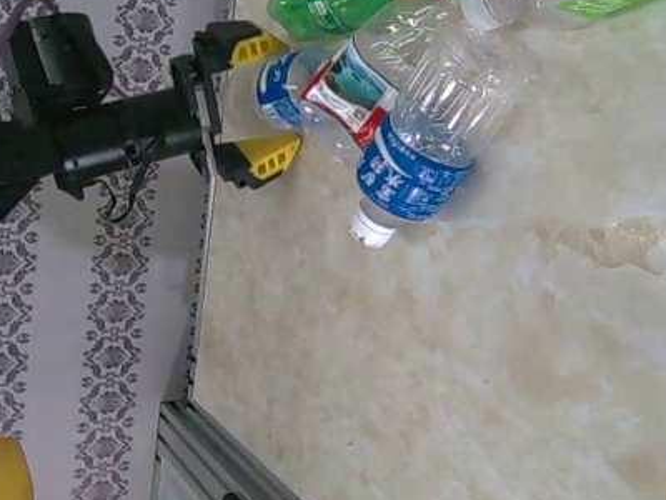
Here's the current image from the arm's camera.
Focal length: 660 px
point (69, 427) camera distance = 821mm
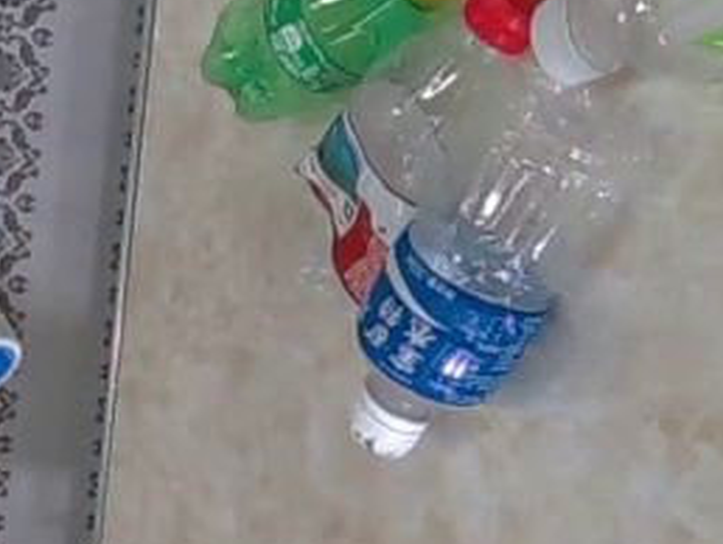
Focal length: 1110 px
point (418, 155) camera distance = 441mm
